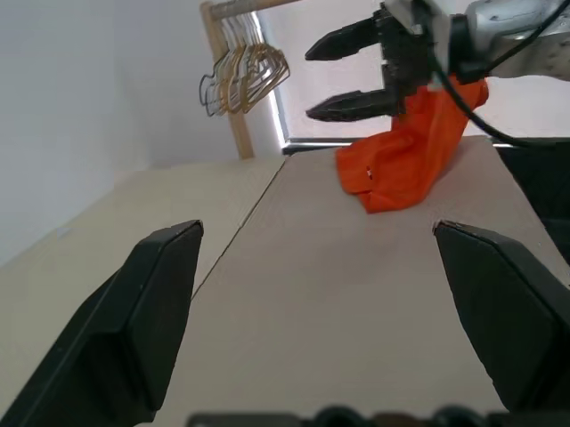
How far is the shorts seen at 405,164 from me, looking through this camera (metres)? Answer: About 0.568 m.
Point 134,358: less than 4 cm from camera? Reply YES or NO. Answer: NO.
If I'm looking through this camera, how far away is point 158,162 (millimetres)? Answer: About 915 mm.
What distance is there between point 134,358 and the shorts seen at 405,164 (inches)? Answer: About 22.1 in.
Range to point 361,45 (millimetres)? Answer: About 334 mm.
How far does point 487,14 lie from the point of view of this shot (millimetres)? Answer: About 272 mm.
